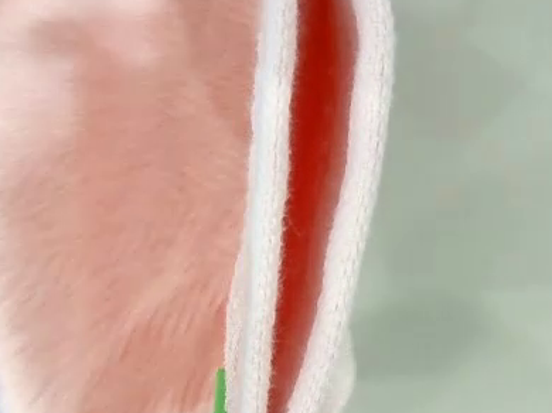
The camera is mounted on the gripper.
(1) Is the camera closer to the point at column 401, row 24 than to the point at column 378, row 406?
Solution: yep
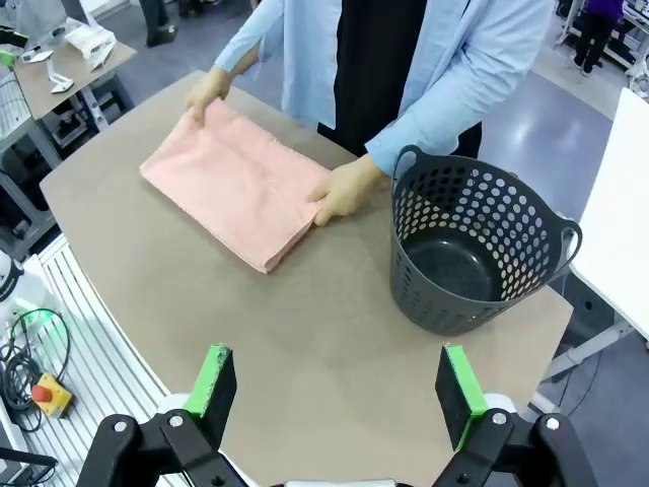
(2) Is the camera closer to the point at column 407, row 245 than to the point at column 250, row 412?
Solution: nope
